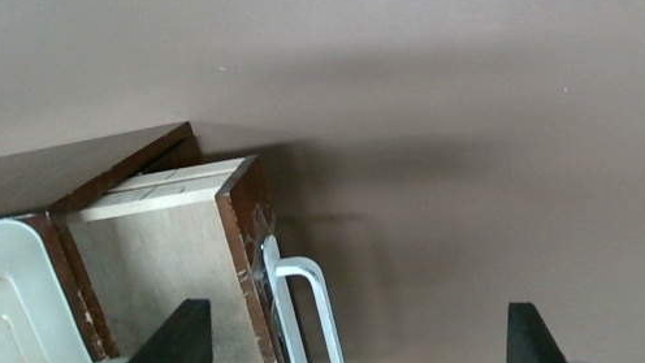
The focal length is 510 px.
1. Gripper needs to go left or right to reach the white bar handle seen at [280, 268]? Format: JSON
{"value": "left"}
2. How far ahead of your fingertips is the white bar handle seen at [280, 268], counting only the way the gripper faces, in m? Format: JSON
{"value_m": 0.191}
